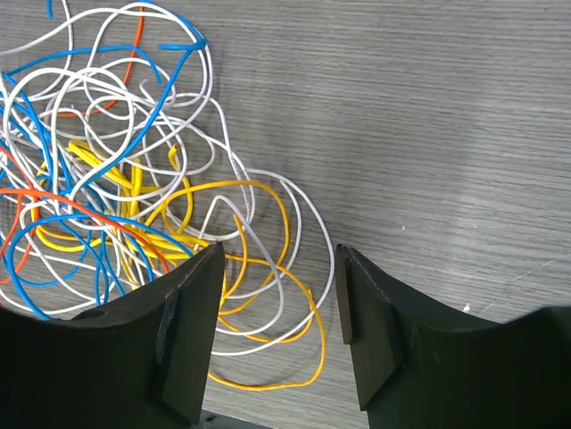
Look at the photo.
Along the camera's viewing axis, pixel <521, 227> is 17.0 cm out.
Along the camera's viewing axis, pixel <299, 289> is 19.4 cm out.
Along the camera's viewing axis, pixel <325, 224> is 18.7 cm out.
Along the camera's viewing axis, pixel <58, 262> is 22.2 cm out.
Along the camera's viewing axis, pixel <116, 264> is 21.3 cm out.
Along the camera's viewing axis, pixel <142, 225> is 16.0 cm out.
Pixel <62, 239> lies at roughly 21.8 cm from the camera.
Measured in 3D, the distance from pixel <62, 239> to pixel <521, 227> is 26.1 cm.
